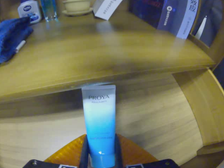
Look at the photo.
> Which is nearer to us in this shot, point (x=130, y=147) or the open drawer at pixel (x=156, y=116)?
point (x=130, y=147)
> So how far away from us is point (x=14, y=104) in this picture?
19.4 centimetres
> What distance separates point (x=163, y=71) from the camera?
13.1 centimetres
